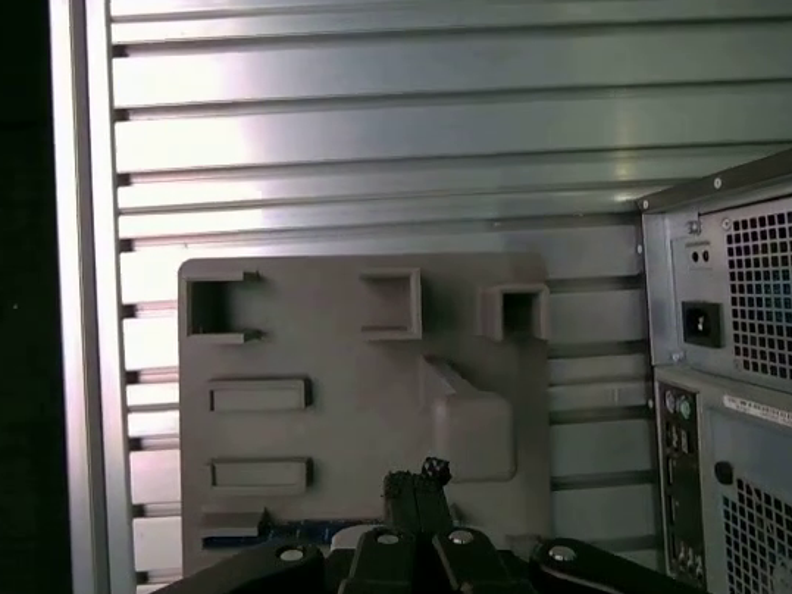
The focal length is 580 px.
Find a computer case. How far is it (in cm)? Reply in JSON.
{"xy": [775, 393], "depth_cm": 25.3}
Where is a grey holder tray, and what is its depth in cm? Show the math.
Position in the image: (348, 349)
Endpoints: (179, 415), (548, 408)
Size in pixels = √((548 - 179)² + (415 - 408)²) = 369 px
Actual size ≈ 21.7 cm
Depth = focal length × actual size / size in pixels = 580 × 21.7 / 369 = 34.1 cm
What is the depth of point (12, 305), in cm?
115.3
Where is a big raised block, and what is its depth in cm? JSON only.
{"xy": [476, 422], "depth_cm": 20.5}
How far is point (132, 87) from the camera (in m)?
0.353
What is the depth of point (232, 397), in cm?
33.1
